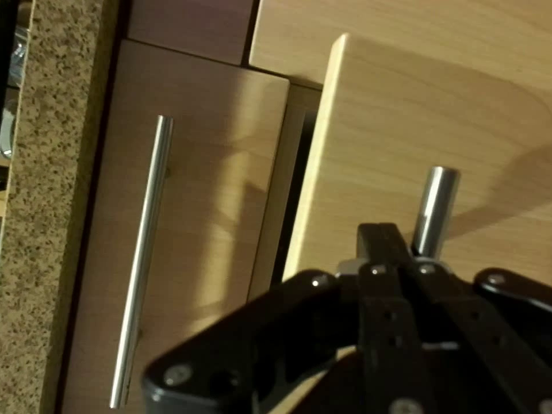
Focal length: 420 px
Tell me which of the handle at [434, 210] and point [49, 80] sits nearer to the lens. handle at [434, 210]
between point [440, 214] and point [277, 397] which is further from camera point [440, 214]
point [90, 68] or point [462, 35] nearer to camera point [90, 68]
